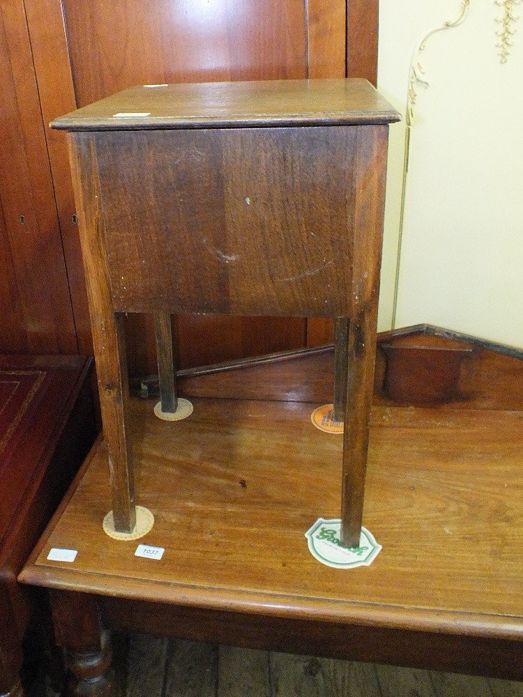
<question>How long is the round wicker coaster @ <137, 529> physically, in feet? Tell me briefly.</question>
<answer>I'd guess 0.3 feet.</answer>
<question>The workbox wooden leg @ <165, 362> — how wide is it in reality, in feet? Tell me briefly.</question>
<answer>Around 0.1 feet across.</answer>
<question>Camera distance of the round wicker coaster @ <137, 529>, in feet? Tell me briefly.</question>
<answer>Estimated at 5.1 feet.</answer>
